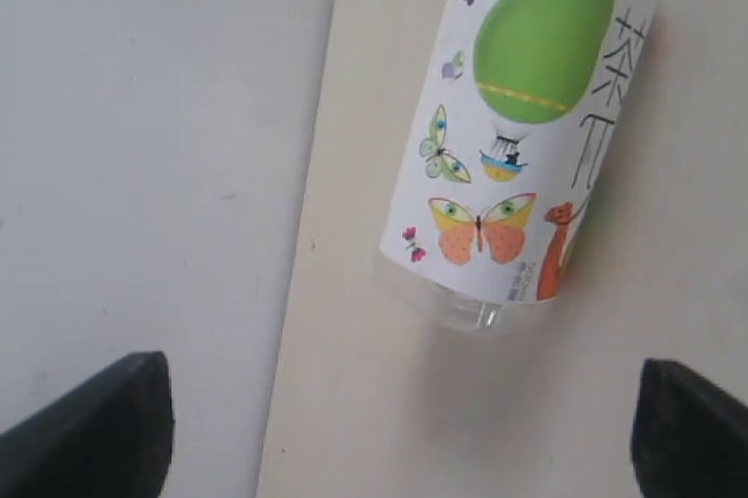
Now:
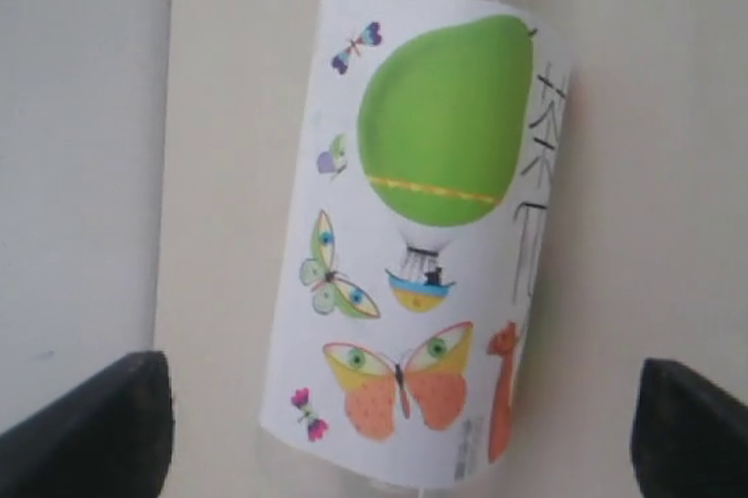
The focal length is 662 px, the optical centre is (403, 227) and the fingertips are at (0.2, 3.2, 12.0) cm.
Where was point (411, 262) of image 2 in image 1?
[498, 146]
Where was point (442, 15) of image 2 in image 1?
out of view
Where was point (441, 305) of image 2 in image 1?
[515, 178]
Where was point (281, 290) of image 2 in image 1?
[405, 159]
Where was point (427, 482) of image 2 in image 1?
[488, 297]
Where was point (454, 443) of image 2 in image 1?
[510, 274]
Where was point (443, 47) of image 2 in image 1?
out of view
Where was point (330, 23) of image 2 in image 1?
out of view
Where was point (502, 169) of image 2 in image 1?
[576, 86]
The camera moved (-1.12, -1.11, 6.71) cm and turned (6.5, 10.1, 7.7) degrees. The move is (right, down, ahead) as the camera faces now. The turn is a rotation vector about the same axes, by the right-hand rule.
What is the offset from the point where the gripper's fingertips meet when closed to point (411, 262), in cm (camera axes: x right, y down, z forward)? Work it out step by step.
In image 1: (498, 146)
Lens distortion: small
Corrected for the turn = (498, 146) rotated by (-6.5, -10.1, -7.7) degrees = (374, 218)
Disparity in y = 218 - 262 = -44 px
Pixels from centre = 218 - 227 = -9 px
Depth = (focal length · move down - pixels from centre · move ahead) / disparity = (662 · (-1.11) - (-9) · 6.71) / (-44) = (-734.82 - (-60.39)) / (-44) = -674.43 / (-44) = 15.3 cm
Right of the camera = (x - centre x) · depth / focal length = (411 - 403) · 15.3 / 662 = 0.2 cm
Down from the camera = (y - centre y) · depth / focal length = (262 - 227) · 15.3 / 662 = 0.8 cm
Offset = (right, down, depth) - fingertips = (0.2, 0.8, 15.3) - (0.2, 3.2, 12.0) = (0.0, -2.4, 3.3) cm
Between the fingers? no
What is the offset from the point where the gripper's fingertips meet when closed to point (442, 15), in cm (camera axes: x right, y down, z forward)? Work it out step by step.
In image 1: out of view, so can't triangulate
Depth by eye ≈ 15.0 cm
Right of the camera = (x - centre x) · depth / focal length = (442 - 403) · 15.0 / 662 = 0.9 cm
Down from the camera = (y - centre y) · depth / focal length = (15 - 227) · 15.0 / 662 = -4.8 cm
Offset = (right, down, depth) - fingertips = (0.9, -4.8, 15.0) - (0.2, 3.2, 12.0) = (0.7, -8.0, 3.0) cm
Between the fingers? no
